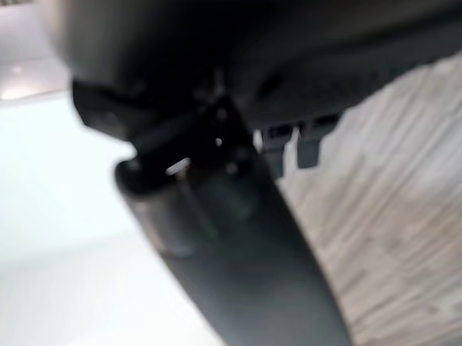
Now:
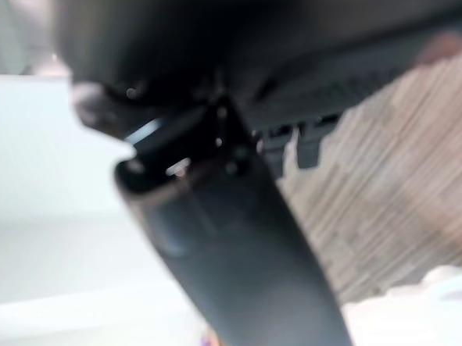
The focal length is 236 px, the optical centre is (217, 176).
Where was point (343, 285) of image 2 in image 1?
[384, 299]
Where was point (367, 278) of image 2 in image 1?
[419, 294]
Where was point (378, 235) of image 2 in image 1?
[431, 243]
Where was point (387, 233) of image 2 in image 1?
[444, 241]
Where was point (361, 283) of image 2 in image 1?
[410, 299]
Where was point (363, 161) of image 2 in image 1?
[399, 149]
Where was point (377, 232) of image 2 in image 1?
[429, 239]
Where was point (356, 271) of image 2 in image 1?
[402, 284]
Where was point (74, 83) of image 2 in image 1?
on the gripper
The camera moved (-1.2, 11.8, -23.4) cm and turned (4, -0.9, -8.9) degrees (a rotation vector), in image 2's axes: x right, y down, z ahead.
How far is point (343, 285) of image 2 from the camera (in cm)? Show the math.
Same point in image 1: (384, 299)
Lens distortion: small
Corrected for the turn = (384, 299) rotated by (-4, 0.9, 8.9) degrees = (374, 349)
Parallax in y = 349 - 285 = 64 px
Pixels from centre = 349 - 176 = 173 px
Depth = (focal length * move down - pixels from centre * move ahead) / parallax = (236 * 11.8 - 173 * (-23.4)) / 64 = (2784.8 - (-4048.2)) / 64 = 6833 / 64 = 106.8 cm
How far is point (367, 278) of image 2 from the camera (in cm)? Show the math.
Same point in image 1: (419, 294)
Lens distortion: small
Corrected for the turn = (419, 294) rotated by (-4, 0.9, 8.9) degrees = (411, 350)
Parallax in y = 350 - 278 = 72 px
Pixels from centre = 350 - 176 = 174 px
Depth = (focal length * move down - pixels from centre * move ahead) / parallax = (236 * 11.8 - 174 * (-23.4)) / 72 = (2784.8 - (-4071.6)) / 72 = 6856.4 / 72 = 95.2 cm
